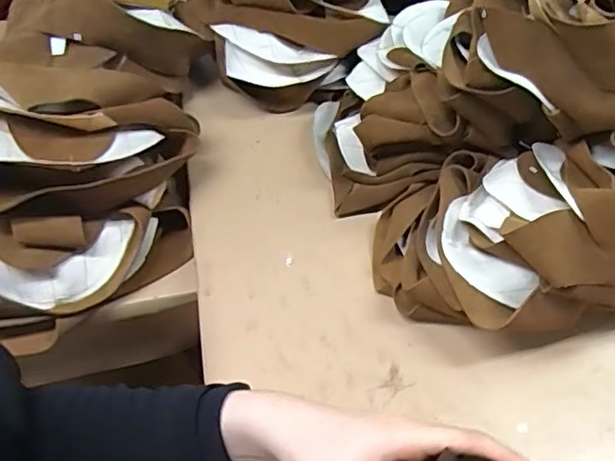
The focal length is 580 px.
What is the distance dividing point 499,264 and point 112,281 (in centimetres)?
36.4

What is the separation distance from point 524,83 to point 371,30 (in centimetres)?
23.4

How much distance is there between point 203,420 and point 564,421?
29.3 centimetres

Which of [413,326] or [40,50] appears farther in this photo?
[40,50]

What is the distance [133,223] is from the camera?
1.940 ft

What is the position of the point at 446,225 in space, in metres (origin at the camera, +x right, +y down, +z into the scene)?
(0.129, -0.005, 0.520)

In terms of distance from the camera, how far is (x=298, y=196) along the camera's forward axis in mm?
622

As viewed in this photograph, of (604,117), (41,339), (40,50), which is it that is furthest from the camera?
(40,50)

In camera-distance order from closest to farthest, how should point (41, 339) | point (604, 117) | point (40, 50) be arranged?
point (604, 117) < point (41, 339) < point (40, 50)

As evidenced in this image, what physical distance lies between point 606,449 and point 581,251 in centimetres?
16.5

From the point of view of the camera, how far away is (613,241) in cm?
43.9

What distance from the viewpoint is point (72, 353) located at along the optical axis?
0.624 metres

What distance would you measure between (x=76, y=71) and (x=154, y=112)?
0.263 feet

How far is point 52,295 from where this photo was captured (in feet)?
1.893

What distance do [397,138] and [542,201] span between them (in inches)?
6.11

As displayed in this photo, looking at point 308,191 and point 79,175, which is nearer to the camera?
point 79,175

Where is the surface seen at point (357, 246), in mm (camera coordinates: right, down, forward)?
(52, 17, 579)

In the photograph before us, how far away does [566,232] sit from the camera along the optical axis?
44.5cm

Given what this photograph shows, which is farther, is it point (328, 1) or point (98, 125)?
point (328, 1)

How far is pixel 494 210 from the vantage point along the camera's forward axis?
511mm

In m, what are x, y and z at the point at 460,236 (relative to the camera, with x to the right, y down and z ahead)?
(0.146, 0.006, 0.534)

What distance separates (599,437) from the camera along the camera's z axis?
0.450 metres

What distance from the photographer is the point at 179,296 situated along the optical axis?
23.57 inches
